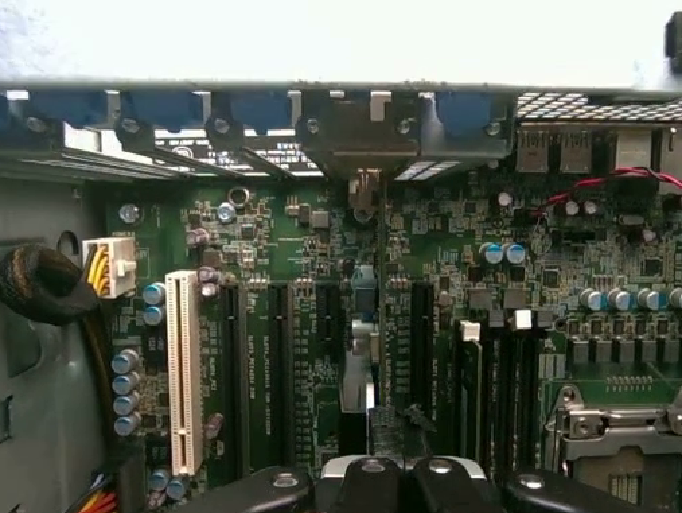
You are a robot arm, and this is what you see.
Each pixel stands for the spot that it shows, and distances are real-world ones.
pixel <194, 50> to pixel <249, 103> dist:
3.0 cm
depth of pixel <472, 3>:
7.7 cm
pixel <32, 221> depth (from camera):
19.4 cm
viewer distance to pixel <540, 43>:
7.7 cm
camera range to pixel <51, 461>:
20.5 cm
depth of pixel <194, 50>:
7.9 cm
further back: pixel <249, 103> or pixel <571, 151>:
pixel <571, 151>
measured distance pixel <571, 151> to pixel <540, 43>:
14.7 cm
